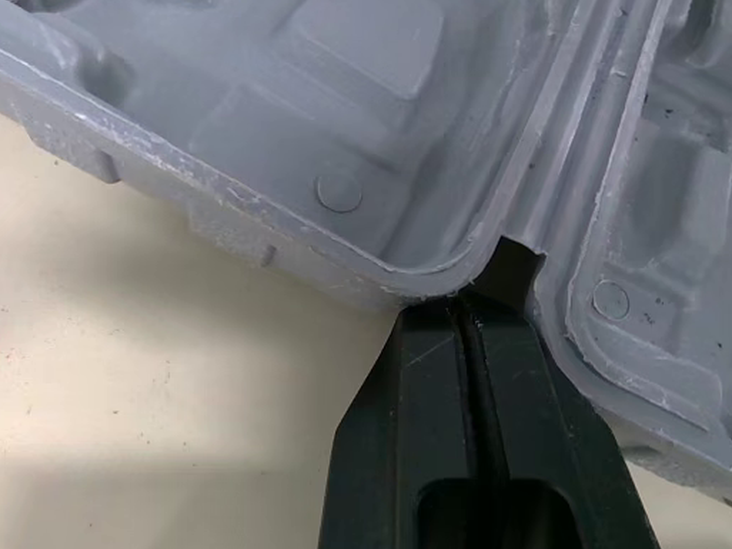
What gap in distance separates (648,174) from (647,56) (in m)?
0.023

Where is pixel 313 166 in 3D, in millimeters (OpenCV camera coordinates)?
(-9, -20, 102)

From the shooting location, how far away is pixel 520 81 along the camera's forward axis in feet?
0.356

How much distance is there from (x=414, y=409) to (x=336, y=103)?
67 millimetres

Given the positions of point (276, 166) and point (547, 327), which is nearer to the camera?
point (547, 327)

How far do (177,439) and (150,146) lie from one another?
44 mm

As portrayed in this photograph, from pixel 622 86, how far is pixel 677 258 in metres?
0.034

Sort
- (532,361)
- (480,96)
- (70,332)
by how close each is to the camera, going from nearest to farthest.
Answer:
(532,361), (70,332), (480,96)

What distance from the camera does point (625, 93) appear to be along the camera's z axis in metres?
0.103

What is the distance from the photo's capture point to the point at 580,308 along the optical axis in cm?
8.1

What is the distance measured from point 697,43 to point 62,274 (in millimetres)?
141

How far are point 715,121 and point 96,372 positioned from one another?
138 millimetres

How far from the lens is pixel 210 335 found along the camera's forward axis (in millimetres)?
94

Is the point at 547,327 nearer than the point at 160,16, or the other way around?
the point at 547,327

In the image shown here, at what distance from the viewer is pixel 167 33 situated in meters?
0.105

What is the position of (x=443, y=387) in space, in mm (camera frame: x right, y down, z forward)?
(9, 13, 66)

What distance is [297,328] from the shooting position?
9.4cm

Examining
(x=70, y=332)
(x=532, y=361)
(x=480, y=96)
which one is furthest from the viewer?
(x=480, y=96)

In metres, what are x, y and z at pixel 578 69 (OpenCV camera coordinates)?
(0.040, -0.039, 0.104)

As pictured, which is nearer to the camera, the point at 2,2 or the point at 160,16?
the point at 2,2

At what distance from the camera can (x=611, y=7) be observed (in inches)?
4.38

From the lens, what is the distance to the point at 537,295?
81mm

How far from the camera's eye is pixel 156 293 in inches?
3.72
